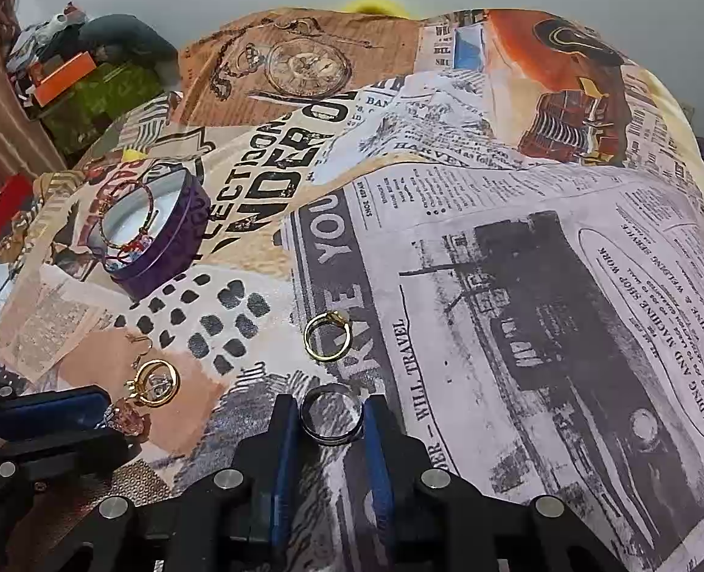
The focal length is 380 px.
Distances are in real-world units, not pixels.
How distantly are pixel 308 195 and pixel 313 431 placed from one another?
16.9 centimetres

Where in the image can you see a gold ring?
(328, 333)

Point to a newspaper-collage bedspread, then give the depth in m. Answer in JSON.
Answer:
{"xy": [549, 290], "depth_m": 0.156}

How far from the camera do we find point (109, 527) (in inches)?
2.04

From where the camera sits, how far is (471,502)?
6.6 cm

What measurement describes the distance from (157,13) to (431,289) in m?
1.788

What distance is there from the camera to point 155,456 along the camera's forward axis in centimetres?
11.1

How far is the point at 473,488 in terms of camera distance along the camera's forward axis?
71 millimetres

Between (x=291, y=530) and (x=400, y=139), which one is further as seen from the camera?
(x=400, y=139)

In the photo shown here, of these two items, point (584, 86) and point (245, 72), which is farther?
point (245, 72)

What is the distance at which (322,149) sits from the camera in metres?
0.280

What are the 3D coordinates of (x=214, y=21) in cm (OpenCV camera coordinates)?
(-53.2, -110.5, 118.8)

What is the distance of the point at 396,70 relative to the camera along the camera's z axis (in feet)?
1.654

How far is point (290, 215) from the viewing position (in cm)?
18.3

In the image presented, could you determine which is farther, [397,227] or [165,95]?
[165,95]

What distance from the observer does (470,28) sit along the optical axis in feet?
1.732

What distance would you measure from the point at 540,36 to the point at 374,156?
47.7cm

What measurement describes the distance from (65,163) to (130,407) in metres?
1.933

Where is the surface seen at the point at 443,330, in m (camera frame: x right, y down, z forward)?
(0.037, 0.018, 0.148)

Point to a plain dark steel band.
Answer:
[330, 415]
